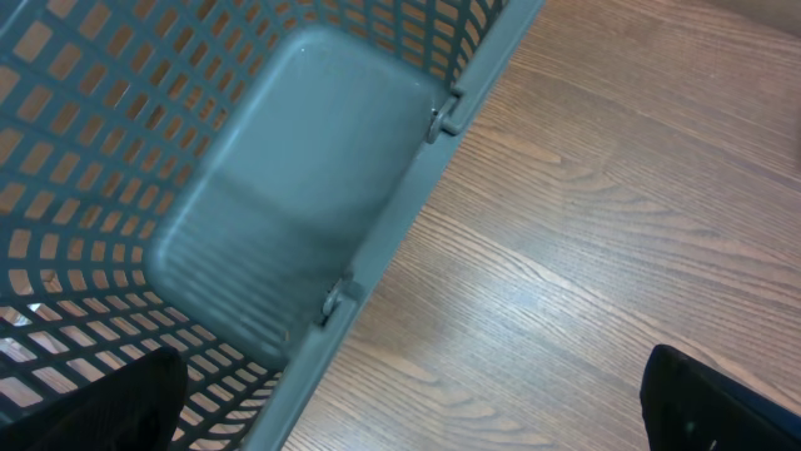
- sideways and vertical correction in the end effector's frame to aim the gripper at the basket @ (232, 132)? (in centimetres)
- It's 19.9 cm to the left and 3.6 cm down.
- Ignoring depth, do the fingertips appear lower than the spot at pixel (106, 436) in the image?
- No.
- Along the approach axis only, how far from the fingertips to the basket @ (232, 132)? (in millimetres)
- Still 400 mm.
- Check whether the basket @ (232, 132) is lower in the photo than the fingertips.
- No.
